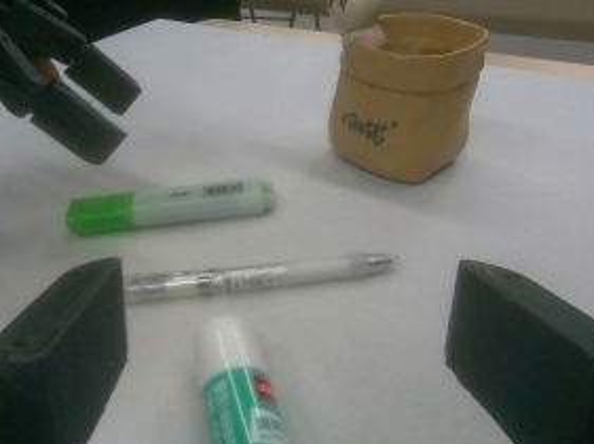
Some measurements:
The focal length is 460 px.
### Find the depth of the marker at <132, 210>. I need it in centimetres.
26.4 centimetres

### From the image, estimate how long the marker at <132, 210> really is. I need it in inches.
4.8 inches

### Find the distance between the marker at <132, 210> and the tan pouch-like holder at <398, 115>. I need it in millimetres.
159 millimetres

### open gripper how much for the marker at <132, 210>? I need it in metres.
0.020 metres

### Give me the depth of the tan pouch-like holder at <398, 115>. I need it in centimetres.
25.5 centimetres

